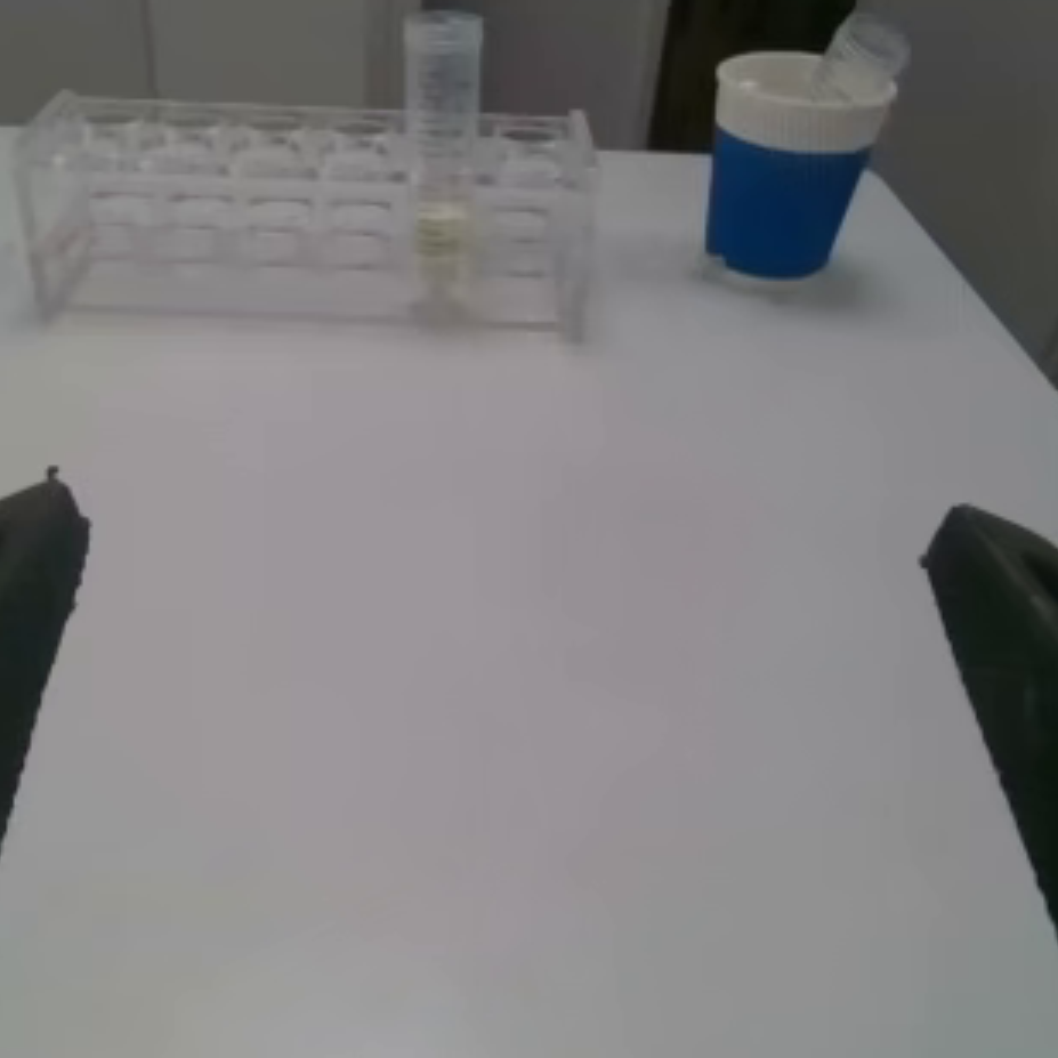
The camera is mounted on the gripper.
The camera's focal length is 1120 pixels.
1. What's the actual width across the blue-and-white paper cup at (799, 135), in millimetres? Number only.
67
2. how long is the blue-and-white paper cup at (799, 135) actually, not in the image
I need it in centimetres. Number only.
10.0
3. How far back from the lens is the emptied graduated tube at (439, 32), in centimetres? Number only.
42.5
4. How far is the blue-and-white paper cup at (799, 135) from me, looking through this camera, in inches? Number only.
18.6
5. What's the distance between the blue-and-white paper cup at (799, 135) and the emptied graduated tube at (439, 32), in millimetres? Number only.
163
